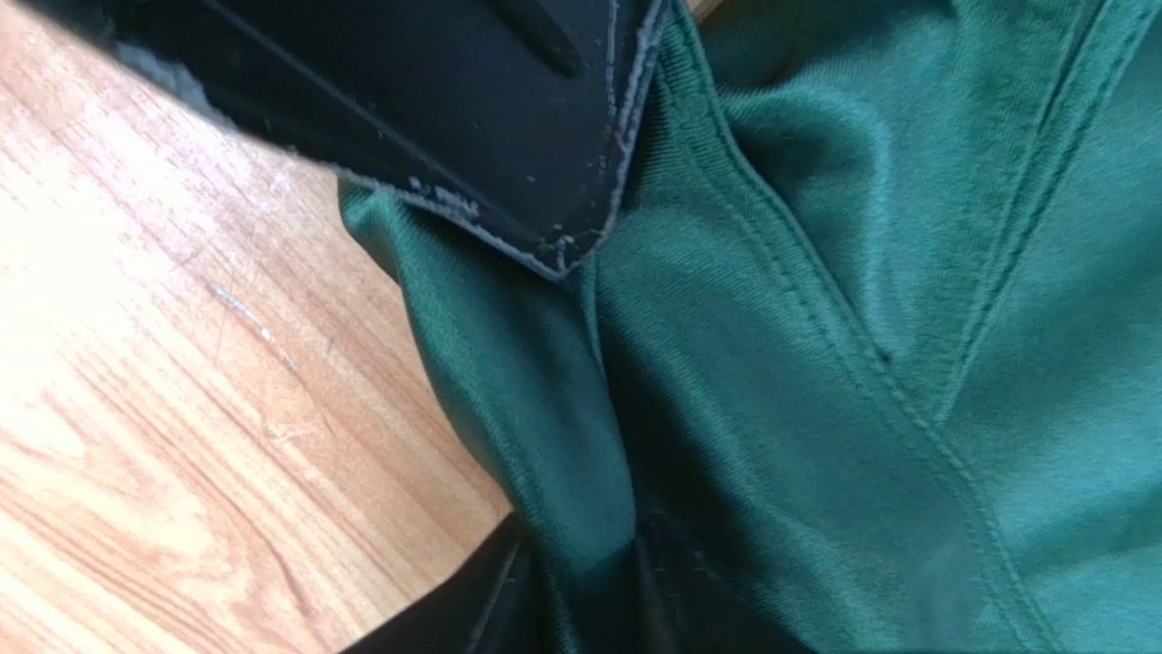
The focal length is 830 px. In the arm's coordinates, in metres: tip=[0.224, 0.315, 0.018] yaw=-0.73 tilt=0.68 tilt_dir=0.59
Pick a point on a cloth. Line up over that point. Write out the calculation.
Cloth: at (974, 337)
Going straight down, the gripper lands at: (584, 533)
Gap right in the picture ≈ 0.073 m
Gap up in the picture ≈ 0.033 m
Picture right, in the arm's axes = (cos(yaw), sin(yaw)) = (cos(-0.73), sin(-0.73)) = (0.745, -0.667)
Picture up, in the arm's axes = (-sin(yaw), cos(yaw)) = (0.667, 0.745)
Move = gap right × picture right + gap up × picture up = 0.073 × (0.745, -0.667) + 0.033 × (0.667, 0.745) = (0.076, -0.024) m
Goal = tip + move = (0.224, 0.315) + (0.076, -0.024) = (0.300, 0.291) m
Distance to move = √(0.076² + (-0.024)²) = 0.080 m
Lined up before the move (within 0.02 m)? 0.080 ≥ 0.02, so no
